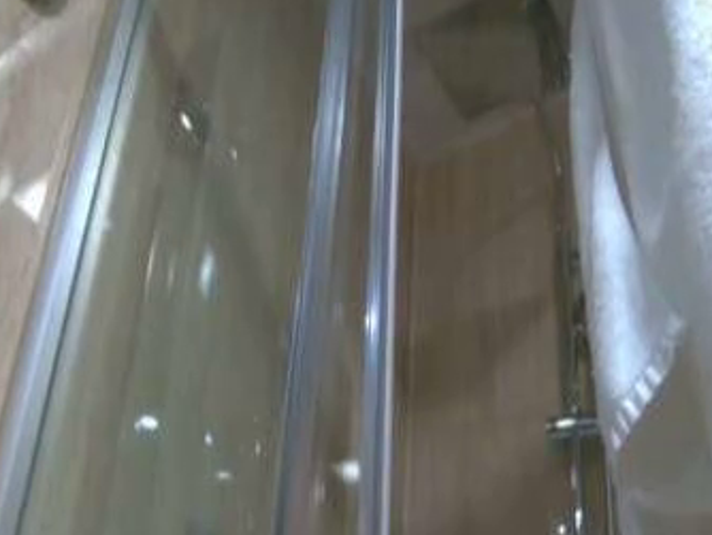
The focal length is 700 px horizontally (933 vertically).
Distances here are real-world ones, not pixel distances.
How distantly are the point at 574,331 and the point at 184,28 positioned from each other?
82.5 centimetres

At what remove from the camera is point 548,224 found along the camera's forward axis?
59.29 inches

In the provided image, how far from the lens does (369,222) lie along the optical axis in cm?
60.7

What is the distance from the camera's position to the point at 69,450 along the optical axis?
0.740 metres

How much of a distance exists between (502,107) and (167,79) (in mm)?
674

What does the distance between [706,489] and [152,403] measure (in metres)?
0.561

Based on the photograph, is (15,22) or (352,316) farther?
(15,22)

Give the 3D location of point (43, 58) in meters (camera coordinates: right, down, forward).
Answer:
(-0.395, -0.197, 0.895)

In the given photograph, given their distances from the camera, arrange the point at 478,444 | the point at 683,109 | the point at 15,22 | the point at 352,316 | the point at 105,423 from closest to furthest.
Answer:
the point at 683,109, the point at 352,316, the point at 105,423, the point at 15,22, the point at 478,444

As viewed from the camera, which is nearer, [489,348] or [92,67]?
[92,67]

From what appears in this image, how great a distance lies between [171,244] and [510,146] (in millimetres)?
964

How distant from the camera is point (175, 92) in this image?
1.022 metres

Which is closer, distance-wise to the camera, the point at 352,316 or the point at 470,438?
the point at 352,316

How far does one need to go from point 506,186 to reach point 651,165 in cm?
116.8

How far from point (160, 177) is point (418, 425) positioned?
733 mm

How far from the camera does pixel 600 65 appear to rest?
22.78 inches

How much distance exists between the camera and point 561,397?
52.24 inches

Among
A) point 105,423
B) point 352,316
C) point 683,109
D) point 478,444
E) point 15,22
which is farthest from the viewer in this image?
point 478,444

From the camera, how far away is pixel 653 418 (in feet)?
1.415

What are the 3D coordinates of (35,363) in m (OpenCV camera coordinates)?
(-0.359, 0.080, 0.769)

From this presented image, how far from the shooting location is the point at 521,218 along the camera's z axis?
155.5cm

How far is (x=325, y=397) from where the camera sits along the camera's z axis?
0.550 m

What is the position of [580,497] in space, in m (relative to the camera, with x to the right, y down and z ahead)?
(0.398, 0.305, 1.219)
